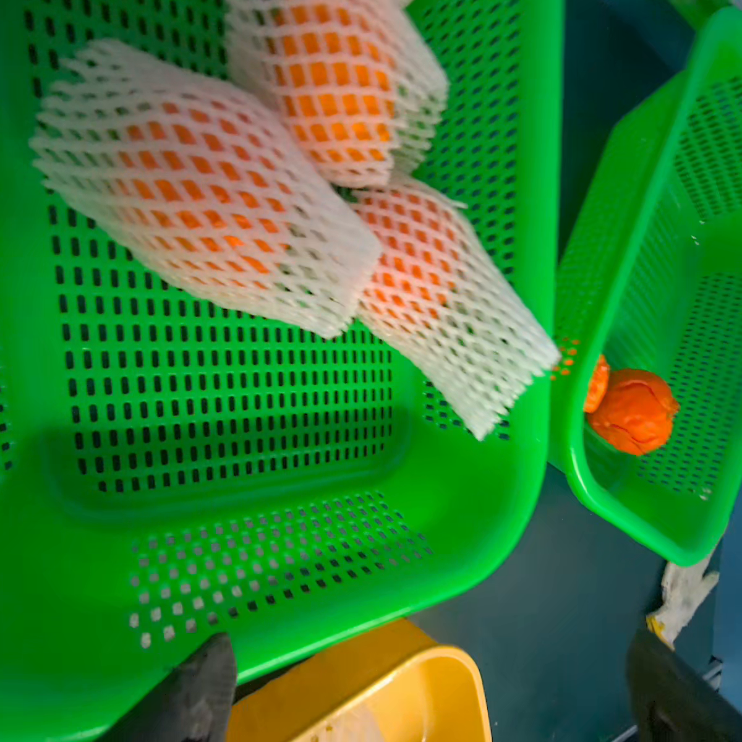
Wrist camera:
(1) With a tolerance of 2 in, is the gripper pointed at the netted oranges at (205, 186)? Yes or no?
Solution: No
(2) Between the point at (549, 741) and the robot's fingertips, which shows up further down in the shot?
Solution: The point at (549, 741)
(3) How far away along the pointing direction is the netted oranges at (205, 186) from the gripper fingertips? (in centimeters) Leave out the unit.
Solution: 10.9
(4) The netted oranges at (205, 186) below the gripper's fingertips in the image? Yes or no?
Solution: No
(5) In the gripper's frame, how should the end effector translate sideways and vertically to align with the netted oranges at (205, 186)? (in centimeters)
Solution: left 8.4 and up 8.3
